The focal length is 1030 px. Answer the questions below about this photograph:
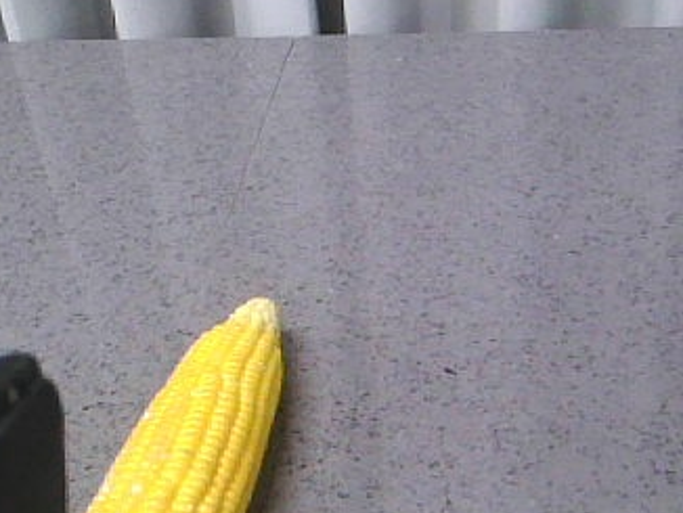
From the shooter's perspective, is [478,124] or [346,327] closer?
[346,327]

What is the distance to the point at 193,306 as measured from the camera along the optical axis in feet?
1.674

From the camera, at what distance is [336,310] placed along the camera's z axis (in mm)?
498

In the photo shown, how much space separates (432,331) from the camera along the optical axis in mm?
479

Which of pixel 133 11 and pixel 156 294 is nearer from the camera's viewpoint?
pixel 156 294

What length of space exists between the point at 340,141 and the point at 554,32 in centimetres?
20.8

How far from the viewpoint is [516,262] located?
1.693 feet

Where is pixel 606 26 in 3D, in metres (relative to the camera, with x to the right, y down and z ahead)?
(0.203, -0.175, 0.770)

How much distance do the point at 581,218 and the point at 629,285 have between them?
0.195 ft

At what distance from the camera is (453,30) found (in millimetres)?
782

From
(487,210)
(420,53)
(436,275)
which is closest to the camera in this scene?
(436,275)

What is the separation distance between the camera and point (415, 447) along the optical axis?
0.424 m

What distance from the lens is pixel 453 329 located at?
47.9 centimetres

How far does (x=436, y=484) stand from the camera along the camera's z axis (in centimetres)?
40.8

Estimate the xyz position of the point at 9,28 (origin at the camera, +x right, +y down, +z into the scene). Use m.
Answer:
(-0.256, -0.176, 0.792)

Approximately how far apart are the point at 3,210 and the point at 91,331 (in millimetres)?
136

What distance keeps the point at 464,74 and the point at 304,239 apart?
0.210m

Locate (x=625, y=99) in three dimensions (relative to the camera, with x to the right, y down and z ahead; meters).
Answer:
(0.180, -0.099, 0.643)

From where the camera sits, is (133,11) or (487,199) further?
(133,11)

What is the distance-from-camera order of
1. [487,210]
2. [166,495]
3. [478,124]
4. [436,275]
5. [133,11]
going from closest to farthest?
[166,495], [436,275], [487,210], [478,124], [133,11]

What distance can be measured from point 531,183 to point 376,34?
0.767ft

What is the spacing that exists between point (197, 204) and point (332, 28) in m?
0.262

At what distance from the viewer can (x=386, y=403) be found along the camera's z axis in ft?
1.459
